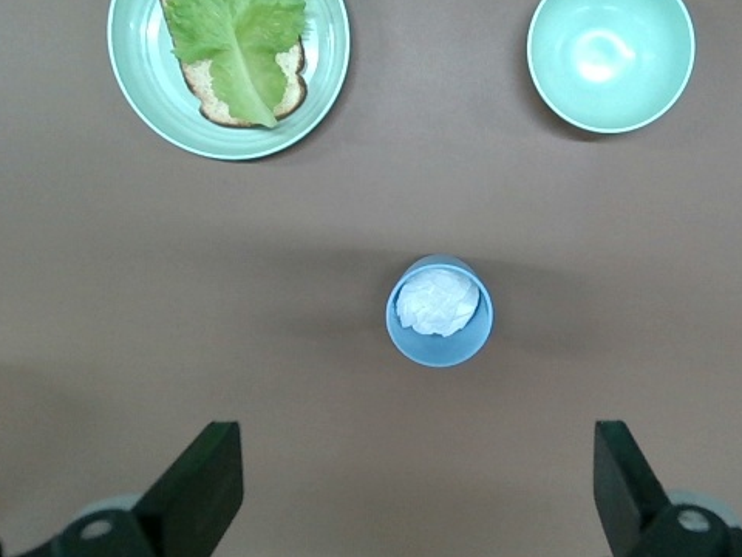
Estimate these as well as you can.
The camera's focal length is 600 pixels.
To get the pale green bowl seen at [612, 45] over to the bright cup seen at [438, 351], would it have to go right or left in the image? Left
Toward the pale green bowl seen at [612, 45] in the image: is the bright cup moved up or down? Up
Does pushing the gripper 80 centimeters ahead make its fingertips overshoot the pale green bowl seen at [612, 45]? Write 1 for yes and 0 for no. 1
